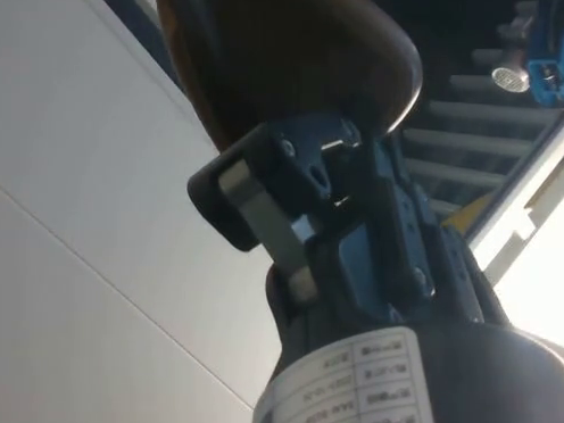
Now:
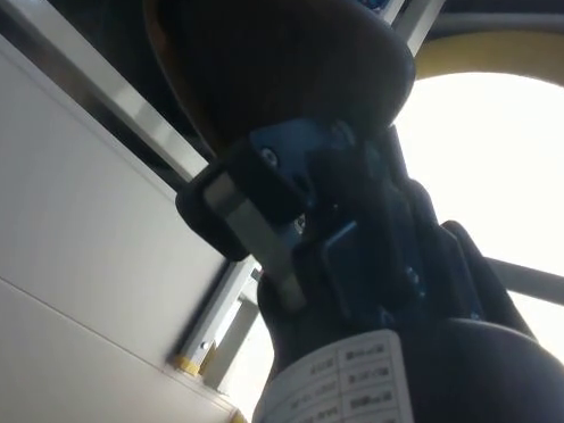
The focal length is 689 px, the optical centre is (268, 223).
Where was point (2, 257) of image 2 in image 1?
[159, 303]
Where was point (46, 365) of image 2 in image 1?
[181, 413]
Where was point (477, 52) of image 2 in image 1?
out of view
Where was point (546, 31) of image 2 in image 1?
out of view
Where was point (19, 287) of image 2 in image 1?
[169, 333]
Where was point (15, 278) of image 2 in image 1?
[167, 324]
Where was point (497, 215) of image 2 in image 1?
out of view
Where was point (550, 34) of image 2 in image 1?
out of view
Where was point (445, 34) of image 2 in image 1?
out of view
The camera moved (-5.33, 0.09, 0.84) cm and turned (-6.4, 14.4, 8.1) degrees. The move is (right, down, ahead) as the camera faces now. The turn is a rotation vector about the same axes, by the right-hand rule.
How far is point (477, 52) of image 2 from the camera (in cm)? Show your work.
In image 1: out of view, so can't triangulate
Estimated depth ~ 292.9 cm
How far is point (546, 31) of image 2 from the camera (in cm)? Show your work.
In image 1: out of view, so can't triangulate
Estimated depth ~ 279.3 cm
